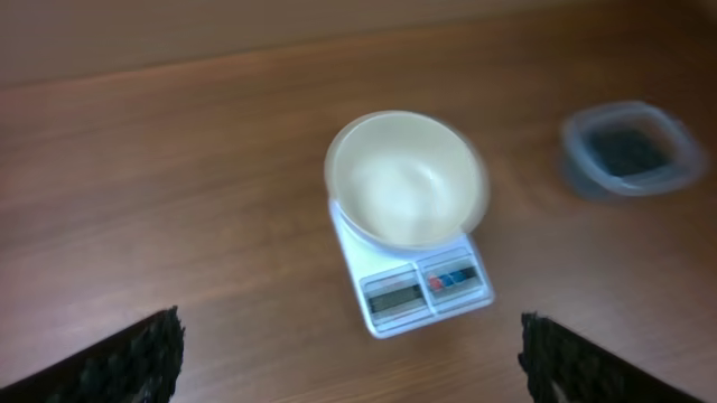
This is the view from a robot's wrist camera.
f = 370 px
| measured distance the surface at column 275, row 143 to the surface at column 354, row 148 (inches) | 5.7 |
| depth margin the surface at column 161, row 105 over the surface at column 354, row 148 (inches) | 3.9 |
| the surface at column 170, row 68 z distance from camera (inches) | 21.9 |
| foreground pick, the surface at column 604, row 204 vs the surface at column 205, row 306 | surface at column 205, row 306 |
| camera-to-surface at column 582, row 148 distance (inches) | 18.4 |
